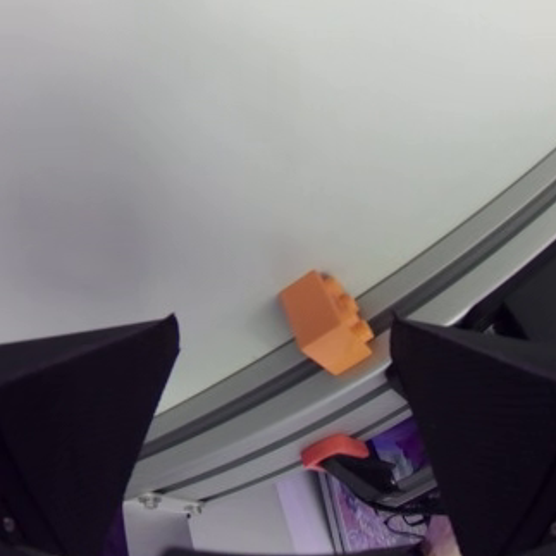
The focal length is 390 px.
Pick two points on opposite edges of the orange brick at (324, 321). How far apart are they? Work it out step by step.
Actual size ≈ 4.3 cm
Opposite edges: (300, 278), (350, 367)
Size in the image = √((350 − 300)² + (367 − 278)²) = 102 px
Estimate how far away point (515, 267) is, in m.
0.14
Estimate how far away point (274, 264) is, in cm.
15.5
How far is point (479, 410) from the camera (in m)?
0.06
